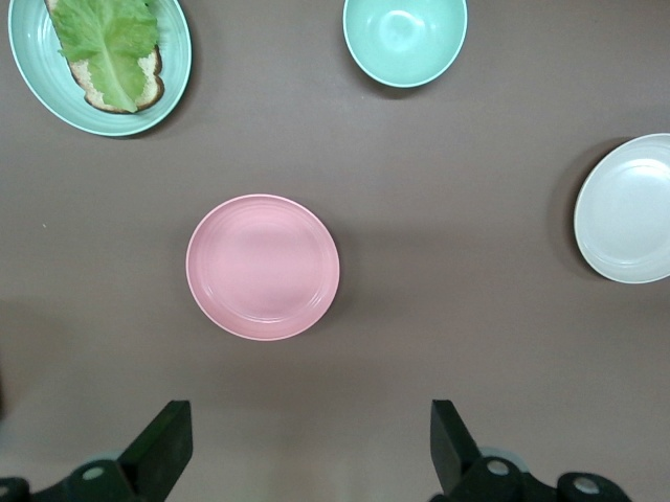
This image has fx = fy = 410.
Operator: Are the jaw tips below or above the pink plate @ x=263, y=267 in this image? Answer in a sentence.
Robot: In the image, the jaw tips are below the pink plate @ x=263, y=267.
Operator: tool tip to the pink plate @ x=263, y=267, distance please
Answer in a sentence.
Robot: The distance from the fingertips to the pink plate is 0.398 metres.
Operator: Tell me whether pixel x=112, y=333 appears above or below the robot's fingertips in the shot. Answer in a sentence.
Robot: Pixel x=112, y=333 appears above the robot's fingertips in the shot.
